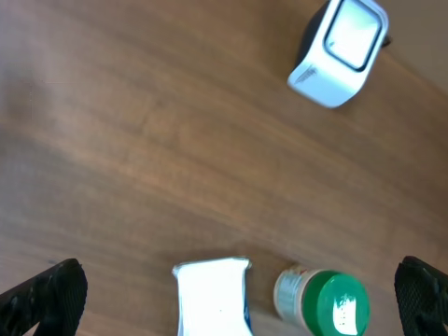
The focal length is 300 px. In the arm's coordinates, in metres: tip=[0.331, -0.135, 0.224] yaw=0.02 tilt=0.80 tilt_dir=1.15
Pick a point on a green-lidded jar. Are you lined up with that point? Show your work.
Green-lidded jar: at (319, 295)
Where the gripper would land, going straight down: (144, 254)
Error right in the picture ~ 0.149 m
Error up in the picture ~ -0.034 m
Picture right, in the arm's axes = (cos(yaw), sin(yaw)) = (cos(0.02), sin(0.02)) = (1.000, 0.020)
Picture up, in the arm's axes = (-sin(yaw), cos(yaw)) = (-0.020, 1.000)
Move = error right * picture right + error up * picture up = 0.149 * (1.000, 0.020) + (-0.034) * (-0.020, 1.000) = (0.150, -0.031) m
New position = tip + move = (0.331, -0.135) + (0.150, -0.031) = (0.481, -0.166) m
Length of the move = sqrt(0.150**2 + (-0.031)**2) = 0.153 m
Lined up (within 0.02 m)? 0.153 >= 0.02, so no
